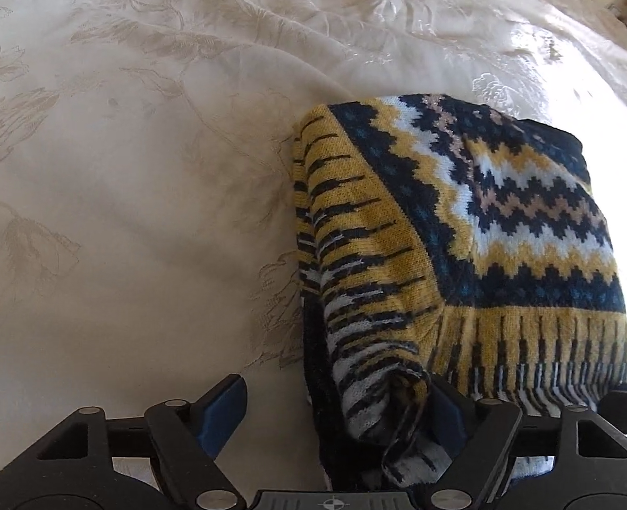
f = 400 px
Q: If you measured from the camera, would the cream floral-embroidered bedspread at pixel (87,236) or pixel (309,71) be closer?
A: the cream floral-embroidered bedspread at pixel (87,236)
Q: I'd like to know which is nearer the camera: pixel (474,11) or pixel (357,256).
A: pixel (357,256)
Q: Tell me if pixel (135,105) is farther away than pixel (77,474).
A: yep
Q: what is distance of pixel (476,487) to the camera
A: about 2.3 inches
